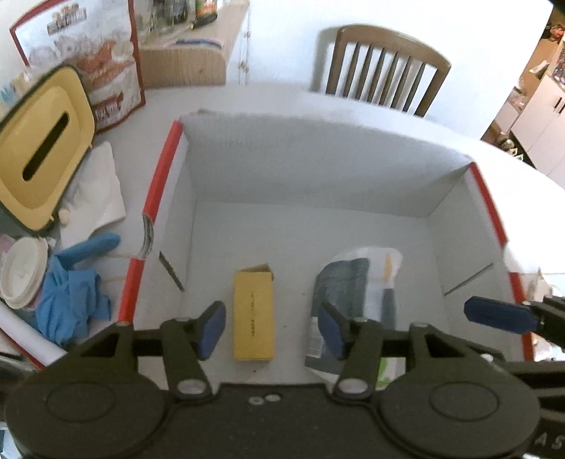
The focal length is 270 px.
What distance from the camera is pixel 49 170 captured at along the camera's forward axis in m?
0.21

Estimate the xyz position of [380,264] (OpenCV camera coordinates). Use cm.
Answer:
(7.2, 2.5, 19.0)

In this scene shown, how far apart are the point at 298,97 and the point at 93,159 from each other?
31.8 cm

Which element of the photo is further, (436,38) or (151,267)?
(436,38)

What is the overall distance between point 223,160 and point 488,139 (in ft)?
9.11

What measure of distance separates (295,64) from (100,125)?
85.8 cm

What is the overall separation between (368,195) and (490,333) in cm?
18.5

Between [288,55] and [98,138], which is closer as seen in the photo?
[98,138]

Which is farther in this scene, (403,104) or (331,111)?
(403,104)

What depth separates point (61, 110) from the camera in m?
0.21

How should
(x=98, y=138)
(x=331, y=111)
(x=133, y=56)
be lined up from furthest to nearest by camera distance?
(x=331, y=111), (x=98, y=138), (x=133, y=56)

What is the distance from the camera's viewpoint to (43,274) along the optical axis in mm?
186

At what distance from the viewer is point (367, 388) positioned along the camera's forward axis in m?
0.05

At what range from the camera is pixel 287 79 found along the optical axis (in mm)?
996

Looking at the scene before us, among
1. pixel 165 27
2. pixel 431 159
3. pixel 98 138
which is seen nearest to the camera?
pixel 431 159

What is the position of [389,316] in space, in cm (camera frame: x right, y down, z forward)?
(7.8, 6.2, 18.1)

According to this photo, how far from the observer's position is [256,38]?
32.85 inches

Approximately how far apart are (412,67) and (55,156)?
1102mm

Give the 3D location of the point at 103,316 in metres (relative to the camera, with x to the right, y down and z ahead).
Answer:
(-0.160, 0.076, 0.197)

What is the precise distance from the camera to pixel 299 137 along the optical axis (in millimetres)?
215

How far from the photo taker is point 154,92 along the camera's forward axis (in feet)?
1.26

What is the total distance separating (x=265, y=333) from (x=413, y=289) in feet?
0.54

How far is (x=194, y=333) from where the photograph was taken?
9.3cm
